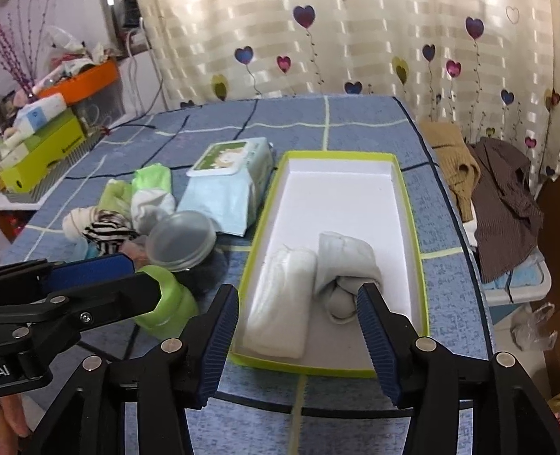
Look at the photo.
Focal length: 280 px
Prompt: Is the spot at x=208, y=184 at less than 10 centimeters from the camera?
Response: no

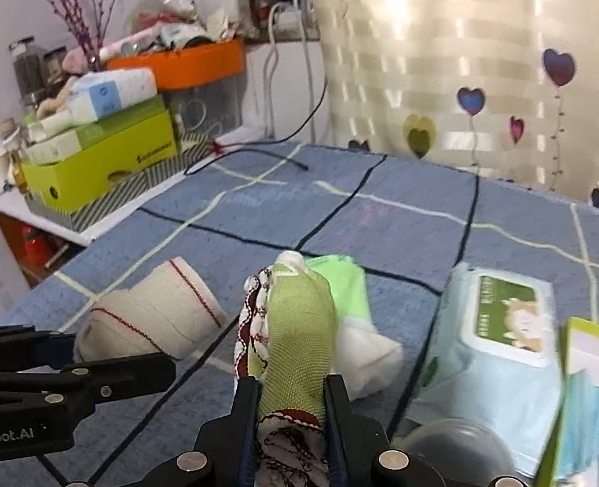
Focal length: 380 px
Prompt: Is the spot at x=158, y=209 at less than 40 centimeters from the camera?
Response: no

